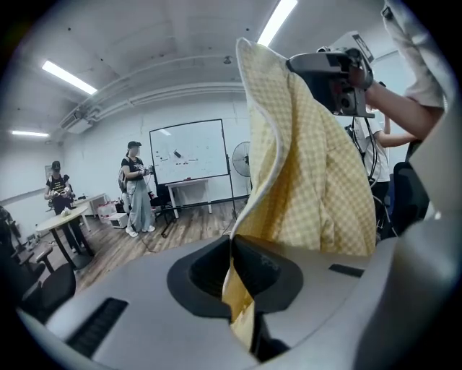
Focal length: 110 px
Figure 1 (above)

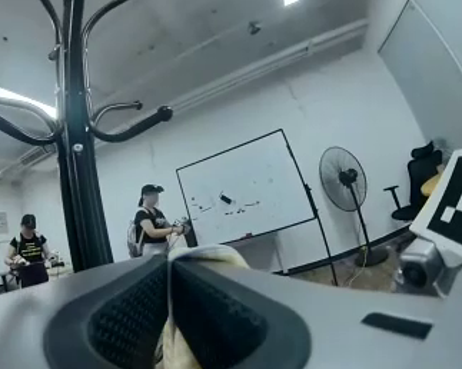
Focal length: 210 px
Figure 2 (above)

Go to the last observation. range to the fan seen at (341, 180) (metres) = 2.66
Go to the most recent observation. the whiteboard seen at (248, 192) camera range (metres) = 2.21
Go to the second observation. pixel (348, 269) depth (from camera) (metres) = 2.55
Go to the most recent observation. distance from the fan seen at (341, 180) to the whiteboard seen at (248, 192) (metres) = 1.26
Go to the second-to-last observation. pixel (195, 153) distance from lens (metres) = 1.62
